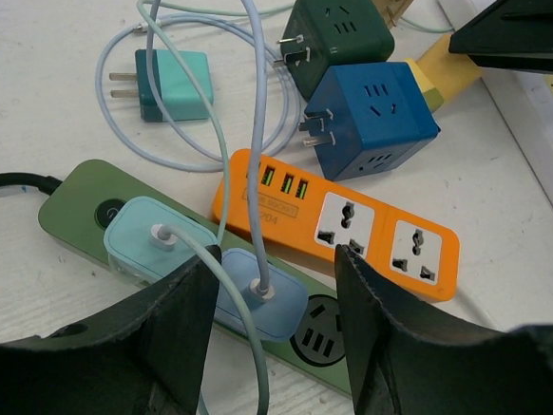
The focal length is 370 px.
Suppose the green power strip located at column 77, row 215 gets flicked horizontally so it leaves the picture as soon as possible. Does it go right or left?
left
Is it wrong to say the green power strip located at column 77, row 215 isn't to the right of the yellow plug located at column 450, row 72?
no
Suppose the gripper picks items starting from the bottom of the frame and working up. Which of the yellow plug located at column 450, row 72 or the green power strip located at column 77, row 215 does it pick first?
the green power strip
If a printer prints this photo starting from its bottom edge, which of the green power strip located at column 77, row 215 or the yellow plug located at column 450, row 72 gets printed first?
the green power strip
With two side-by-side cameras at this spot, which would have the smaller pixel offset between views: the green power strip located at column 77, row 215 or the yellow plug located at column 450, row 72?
the yellow plug
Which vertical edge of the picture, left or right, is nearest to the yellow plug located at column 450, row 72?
right
